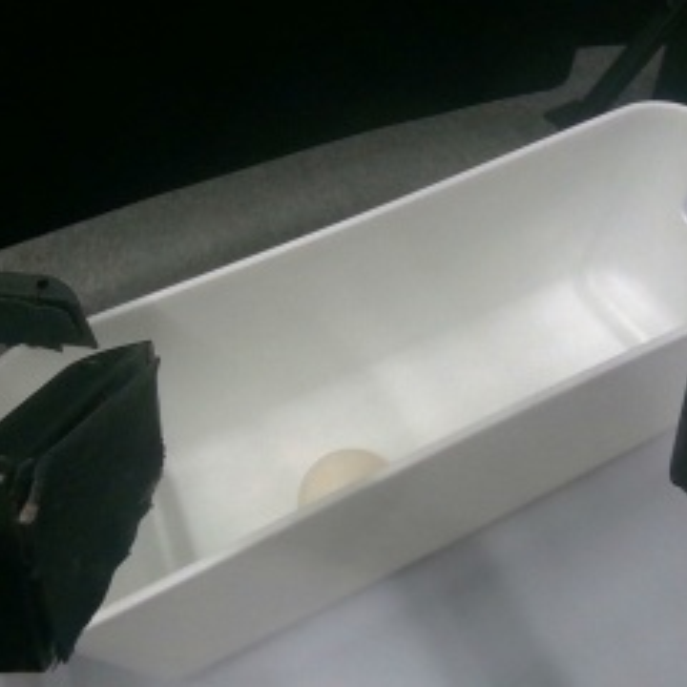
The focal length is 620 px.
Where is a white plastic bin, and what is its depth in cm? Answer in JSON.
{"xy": [462, 336], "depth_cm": 29.6}
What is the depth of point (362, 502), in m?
0.17
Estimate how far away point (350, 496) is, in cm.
16.0
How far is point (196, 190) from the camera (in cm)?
145.0
